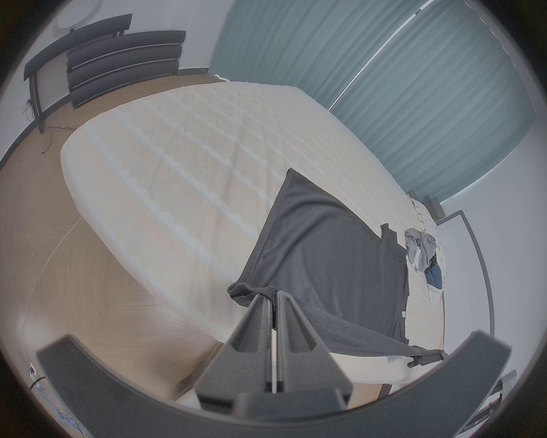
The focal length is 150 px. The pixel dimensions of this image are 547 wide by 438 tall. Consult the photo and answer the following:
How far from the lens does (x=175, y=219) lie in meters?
0.19

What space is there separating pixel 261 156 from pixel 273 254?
0.753ft

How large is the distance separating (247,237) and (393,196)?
1003 millimetres

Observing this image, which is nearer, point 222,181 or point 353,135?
point 222,181

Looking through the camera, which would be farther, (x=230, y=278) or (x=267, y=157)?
(x=267, y=157)

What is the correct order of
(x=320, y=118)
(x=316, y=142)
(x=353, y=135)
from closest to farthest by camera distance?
(x=316, y=142), (x=320, y=118), (x=353, y=135)

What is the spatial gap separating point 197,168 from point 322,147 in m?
0.47

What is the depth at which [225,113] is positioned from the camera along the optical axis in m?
0.37

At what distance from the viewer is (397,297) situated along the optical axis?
359mm

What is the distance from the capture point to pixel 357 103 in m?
1.06

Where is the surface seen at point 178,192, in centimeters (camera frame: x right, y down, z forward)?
(-14.9, -4.1, 21.1)

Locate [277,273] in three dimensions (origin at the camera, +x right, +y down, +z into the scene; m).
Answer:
(0.008, 0.088, 0.228)

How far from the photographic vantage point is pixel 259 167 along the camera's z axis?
31.8 cm

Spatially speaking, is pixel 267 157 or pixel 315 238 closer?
pixel 315 238

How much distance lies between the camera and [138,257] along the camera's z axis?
153mm

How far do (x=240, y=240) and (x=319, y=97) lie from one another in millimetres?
1661

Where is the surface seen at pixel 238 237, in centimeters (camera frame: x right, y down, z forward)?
(-5.4, 3.0, 22.9)

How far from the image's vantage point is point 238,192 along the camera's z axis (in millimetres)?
266

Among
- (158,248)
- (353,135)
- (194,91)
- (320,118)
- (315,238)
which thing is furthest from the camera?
(353,135)

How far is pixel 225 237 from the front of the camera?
0.22 m

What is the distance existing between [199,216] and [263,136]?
29.5cm

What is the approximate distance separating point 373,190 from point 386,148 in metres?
1.11

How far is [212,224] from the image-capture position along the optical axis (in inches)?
8.57
